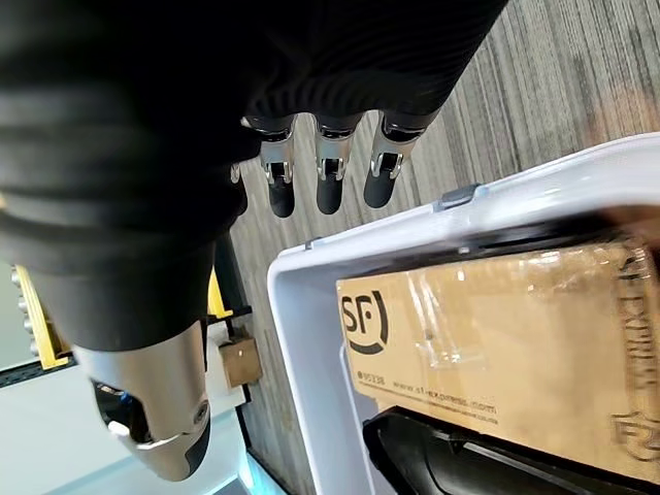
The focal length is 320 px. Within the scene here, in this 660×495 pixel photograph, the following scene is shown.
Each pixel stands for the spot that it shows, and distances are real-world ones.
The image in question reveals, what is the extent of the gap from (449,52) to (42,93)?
0.072m

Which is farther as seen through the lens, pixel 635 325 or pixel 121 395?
pixel 635 325

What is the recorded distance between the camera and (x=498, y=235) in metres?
0.161

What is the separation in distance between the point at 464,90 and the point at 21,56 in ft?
2.017

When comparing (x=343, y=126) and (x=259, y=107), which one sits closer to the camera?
(x=259, y=107)

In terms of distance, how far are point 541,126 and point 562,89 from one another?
4.8cm

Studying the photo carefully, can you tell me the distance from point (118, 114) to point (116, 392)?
5.6 centimetres

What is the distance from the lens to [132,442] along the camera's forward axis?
0.251 feet

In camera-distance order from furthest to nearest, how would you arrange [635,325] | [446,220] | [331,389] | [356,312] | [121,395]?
[331,389] → [356,312] → [446,220] → [635,325] → [121,395]

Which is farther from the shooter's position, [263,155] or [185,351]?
[263,155]

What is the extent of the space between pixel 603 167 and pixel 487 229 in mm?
49

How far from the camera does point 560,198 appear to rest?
12.4cm

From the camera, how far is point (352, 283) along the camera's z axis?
0.891 feet

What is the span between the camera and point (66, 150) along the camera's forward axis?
0.148 feet

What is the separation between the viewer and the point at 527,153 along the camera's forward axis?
1.561 ft

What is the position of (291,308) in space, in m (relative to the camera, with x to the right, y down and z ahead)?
(-0.026, 0.050, 0.355)

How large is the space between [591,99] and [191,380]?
0.557m

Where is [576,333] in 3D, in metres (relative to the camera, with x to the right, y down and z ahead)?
(0.114, 0.031, 0.142)

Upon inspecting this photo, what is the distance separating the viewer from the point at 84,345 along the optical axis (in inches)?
2.49

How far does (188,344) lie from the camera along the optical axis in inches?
2.82

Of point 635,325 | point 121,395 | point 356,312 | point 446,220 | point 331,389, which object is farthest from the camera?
point 331,389

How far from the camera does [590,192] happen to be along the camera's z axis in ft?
0.381

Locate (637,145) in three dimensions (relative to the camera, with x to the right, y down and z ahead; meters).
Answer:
(0.106, -0.038, 0.106)
